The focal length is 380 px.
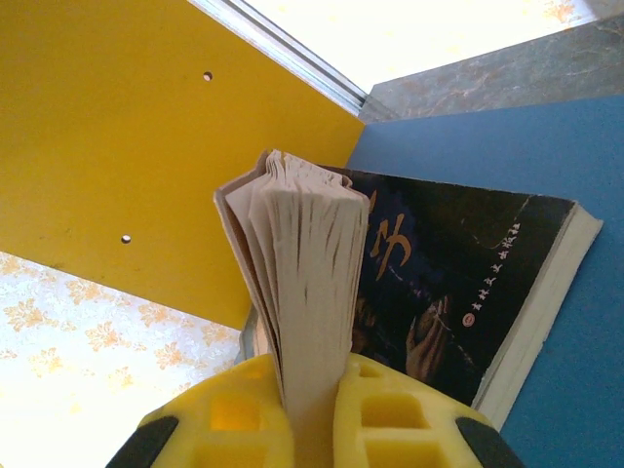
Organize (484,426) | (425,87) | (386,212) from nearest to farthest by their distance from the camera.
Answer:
(484,426) < (386,212) < (425,87)

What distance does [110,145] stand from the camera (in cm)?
25.0

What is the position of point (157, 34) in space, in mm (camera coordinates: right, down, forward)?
(-104, -129, 249)

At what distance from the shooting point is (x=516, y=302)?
127mm

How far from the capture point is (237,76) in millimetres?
273

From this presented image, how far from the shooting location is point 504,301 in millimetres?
131

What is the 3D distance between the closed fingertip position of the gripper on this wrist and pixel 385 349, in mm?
84

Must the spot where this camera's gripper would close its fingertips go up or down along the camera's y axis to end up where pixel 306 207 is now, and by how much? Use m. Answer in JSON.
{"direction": "up", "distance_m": 0.039}

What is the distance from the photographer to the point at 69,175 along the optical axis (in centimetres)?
24.4

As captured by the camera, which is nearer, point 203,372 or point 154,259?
point 154,259

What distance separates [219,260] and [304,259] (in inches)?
9.24

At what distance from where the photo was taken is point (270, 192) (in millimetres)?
67

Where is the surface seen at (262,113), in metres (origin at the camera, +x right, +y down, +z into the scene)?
(-0.040, -0.088, 0.285)

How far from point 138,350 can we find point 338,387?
73.6 cm

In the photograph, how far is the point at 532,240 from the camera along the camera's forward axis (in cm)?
13.1

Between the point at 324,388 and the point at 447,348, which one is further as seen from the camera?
the point at 447,348

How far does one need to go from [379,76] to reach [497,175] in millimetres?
531

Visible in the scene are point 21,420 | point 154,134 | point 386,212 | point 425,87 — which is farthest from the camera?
point 21,420

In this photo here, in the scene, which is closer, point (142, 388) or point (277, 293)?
point (277, 293)

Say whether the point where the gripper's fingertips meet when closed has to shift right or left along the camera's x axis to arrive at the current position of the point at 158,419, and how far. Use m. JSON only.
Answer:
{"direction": "left", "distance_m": 0.026}

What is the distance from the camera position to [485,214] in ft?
0.500

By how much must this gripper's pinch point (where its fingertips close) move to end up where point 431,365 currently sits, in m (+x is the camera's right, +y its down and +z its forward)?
(0.044, 0.016, 0.052)

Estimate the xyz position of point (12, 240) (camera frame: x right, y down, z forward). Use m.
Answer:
(-0.192, 0.006, 0.238)

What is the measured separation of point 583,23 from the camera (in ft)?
1.169

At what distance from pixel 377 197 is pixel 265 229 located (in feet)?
0.520

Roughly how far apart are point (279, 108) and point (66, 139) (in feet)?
0.472
